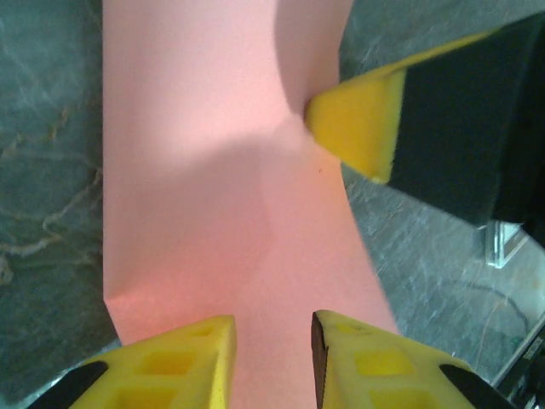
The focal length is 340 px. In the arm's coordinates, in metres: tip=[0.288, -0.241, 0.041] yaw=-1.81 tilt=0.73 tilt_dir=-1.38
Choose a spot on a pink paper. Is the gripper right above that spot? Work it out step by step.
Pink paper: pixel (227, 216)
Spot straight below the gripper: (222, 296)
Error right in the picture ≈ 0.004 m
Error up in the picture ≈ 0.028 m
Picture right, in the arm's axes = (cos(yaw), sin(yaw)) = (cos(-1.81), sin(-1.81)) = (-0.237, -0.972)
Picture up, in the arm's axes = (-sin(yaw), cos(yaw)) = (0.972, -0.237)
Move = error right · picture right + error up · picture up = 0.004 · (-0.237, -0.972) + 0.028 · (0.972, -0.237) = (0.026, -0.011) m
Target = tip + move = (0.288, -0.241) + (0.026, -0.011) = (0.314, -0.252) m
Distance to move = √(0.026² + (-0.011)²) = 0.028 m
Lined up (within 0.02 m)? 0.028 ≥ 0.02, so no
